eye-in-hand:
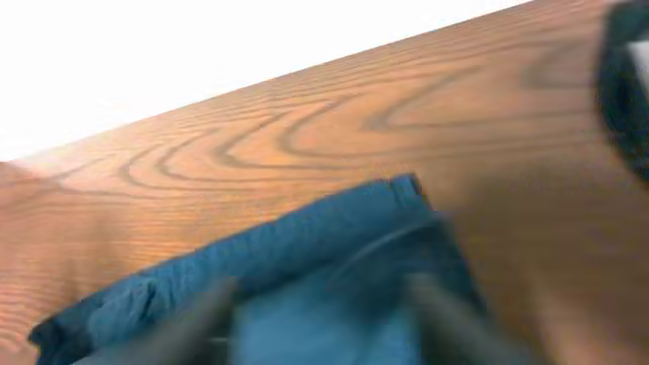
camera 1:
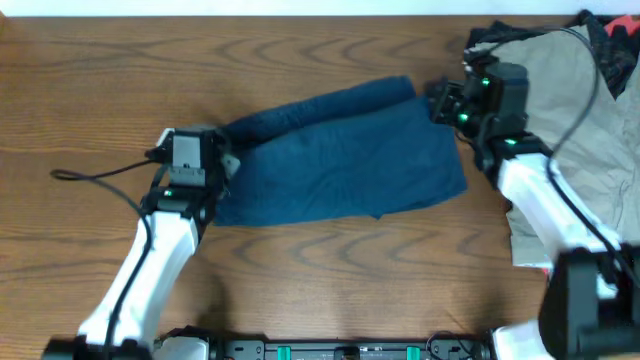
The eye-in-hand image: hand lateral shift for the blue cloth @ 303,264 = left by 1.6cm
